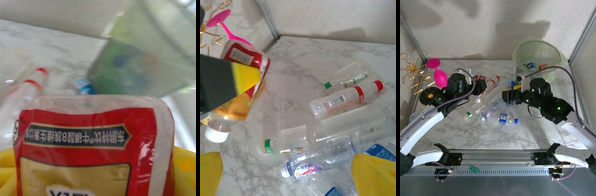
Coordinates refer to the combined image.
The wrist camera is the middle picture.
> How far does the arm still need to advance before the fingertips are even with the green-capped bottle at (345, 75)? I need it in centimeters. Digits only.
38.8
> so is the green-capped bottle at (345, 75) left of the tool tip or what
No
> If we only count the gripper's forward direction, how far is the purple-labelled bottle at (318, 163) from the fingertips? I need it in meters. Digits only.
0.197
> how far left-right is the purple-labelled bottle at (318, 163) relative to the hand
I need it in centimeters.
right 7.1
